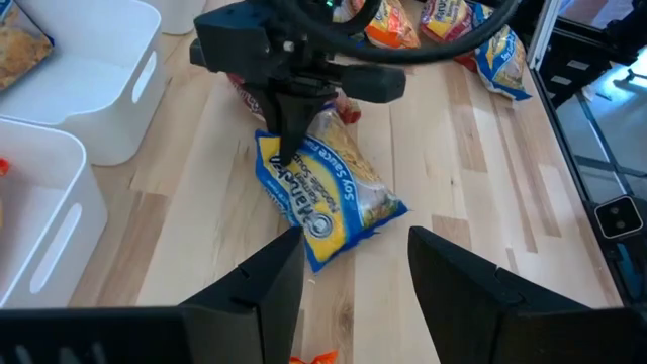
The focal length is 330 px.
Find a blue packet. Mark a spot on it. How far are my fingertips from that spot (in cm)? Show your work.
Where the fingertips would meet: at (357, 242), depth ≈ 11.0 cm
Blue packet: at (334, 197), depth ≈ 29.3 cm
Ahead = object depth - fingertip depth = 29.3 - 11.0 = 18.3 cm
Right of the fingertips ≈ -0.4 cm
Down from the fingertips ≈ -0.8 cm
Straight-line distance = √(ahead² + right² + down²) = √(18.3² + (-0.4)² + (-0.8)²) = 18.3 cm
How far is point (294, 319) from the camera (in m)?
0.089
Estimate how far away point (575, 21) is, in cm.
69.6
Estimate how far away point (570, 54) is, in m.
0.691
